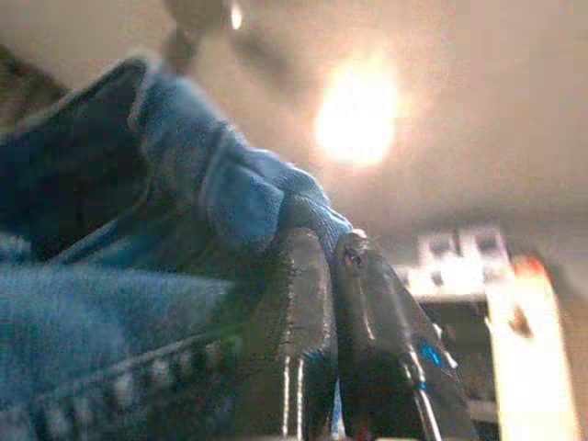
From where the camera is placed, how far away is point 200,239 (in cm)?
11.4

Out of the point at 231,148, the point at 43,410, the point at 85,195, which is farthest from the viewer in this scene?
the point at 85,195

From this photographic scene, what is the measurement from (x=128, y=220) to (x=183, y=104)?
0.047m

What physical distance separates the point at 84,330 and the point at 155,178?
0.058 m

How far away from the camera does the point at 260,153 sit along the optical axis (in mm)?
105

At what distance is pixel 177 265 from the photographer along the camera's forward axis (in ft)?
0.383

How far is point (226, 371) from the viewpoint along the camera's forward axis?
8.6 centimetres

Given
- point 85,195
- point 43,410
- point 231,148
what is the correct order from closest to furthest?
point 43,410
point 231,148
point 85,195

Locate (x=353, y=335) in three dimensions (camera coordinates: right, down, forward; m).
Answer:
(0.009, 0.020, 0.062)

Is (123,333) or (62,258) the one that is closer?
(123,333)

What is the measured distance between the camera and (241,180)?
0.101 meters

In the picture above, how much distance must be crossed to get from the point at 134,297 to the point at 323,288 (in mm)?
50

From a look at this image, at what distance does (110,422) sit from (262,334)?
0.150 feet

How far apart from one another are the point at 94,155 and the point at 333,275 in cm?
11.1

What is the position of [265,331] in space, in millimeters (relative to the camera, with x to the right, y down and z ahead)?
(-5, 18, 58)

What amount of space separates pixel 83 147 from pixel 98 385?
9.6 cm

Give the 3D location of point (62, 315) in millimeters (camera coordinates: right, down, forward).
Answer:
(-52, 22, 82)

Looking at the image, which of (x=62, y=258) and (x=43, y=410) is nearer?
(x=43, y=410)

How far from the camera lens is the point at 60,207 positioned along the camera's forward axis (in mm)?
149

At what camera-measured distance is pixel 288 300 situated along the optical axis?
0.062 meters

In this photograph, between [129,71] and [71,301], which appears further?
[129,71]

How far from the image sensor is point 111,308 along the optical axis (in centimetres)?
8.6

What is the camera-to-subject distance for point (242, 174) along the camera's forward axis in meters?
0.101
